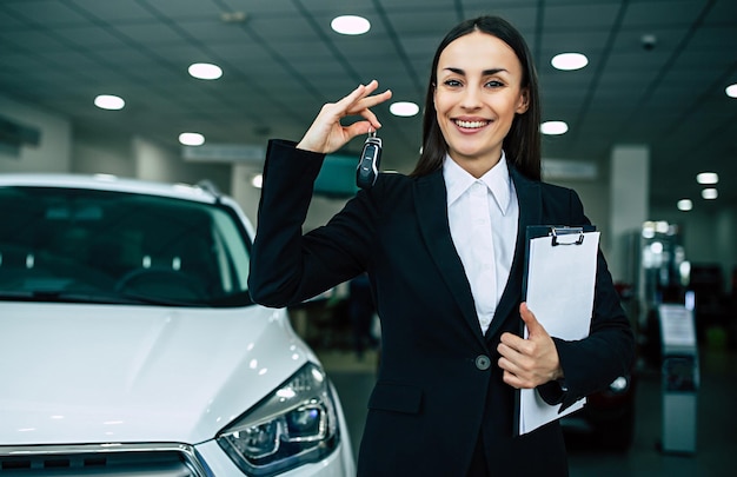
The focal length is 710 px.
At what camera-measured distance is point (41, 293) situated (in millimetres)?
2205

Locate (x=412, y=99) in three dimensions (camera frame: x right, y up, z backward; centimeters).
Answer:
(55, 173, -883)

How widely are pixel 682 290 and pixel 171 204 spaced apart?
37.8ft

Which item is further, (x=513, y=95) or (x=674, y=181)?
(x=674, y=181)

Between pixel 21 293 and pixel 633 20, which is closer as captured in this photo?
pixel 21 293

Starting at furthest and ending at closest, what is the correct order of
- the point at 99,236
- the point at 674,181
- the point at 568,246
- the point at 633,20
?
the point at 674,181
the point at 633,20
the point at 99,236
the point at 568,246

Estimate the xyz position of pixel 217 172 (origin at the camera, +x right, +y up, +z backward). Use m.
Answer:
(-3.53, 1.54, -16.48)

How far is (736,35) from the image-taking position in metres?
6.18

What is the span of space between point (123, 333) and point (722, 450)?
501 centimetres

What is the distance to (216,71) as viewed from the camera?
791 cm

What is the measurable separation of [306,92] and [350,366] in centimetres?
346

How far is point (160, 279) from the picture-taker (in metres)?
2.51

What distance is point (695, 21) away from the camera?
19.3 ft

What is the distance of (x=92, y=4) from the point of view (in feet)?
20.0

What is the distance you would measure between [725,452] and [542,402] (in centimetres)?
503

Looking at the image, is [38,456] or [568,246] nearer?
[568,246]

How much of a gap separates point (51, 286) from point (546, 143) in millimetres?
1643

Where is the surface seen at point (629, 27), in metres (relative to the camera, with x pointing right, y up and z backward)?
(2.24, 1.81, -6.07)

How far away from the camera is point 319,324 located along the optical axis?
1130 centimetres

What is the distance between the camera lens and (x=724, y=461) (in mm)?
5031

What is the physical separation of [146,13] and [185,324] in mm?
4959

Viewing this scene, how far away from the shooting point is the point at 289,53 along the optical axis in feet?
23.5

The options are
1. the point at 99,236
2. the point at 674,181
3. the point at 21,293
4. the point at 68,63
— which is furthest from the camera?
the point at 674,181
